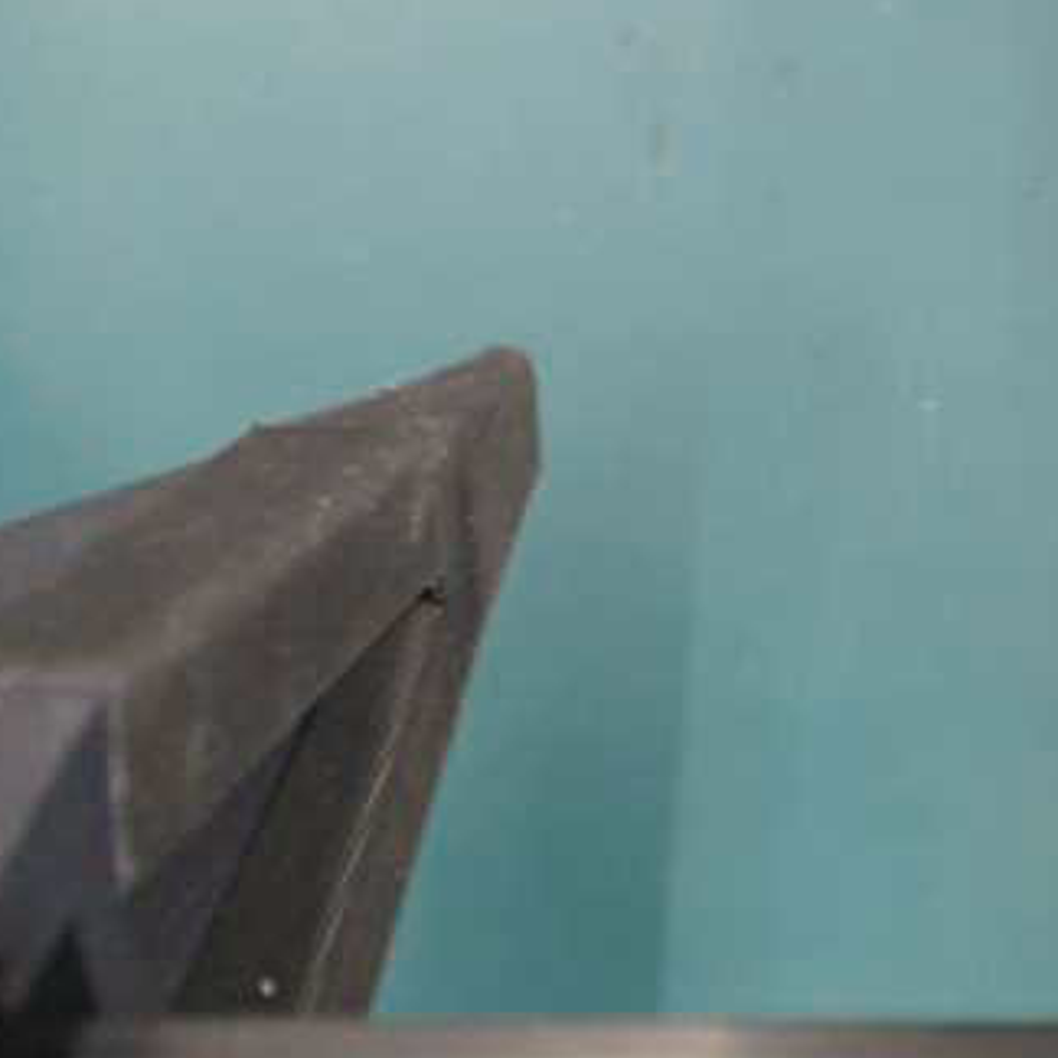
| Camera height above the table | 8 in |
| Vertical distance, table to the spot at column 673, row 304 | 0 in |
